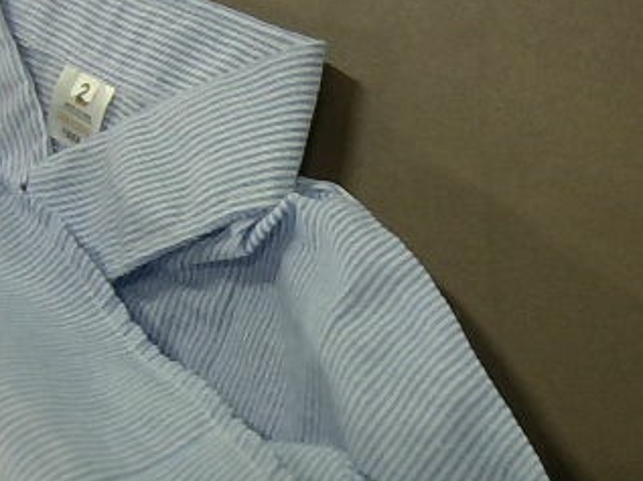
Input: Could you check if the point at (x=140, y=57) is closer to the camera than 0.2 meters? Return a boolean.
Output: False
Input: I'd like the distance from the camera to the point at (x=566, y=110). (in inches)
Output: 9.2 inches.
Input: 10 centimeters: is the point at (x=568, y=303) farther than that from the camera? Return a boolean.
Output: True
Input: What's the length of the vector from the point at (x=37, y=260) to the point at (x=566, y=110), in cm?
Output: 15.2 centimeters.
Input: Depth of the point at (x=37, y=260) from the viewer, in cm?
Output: 27.5 centimeters.
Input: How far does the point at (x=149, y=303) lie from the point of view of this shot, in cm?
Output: 26.5 centimeters.
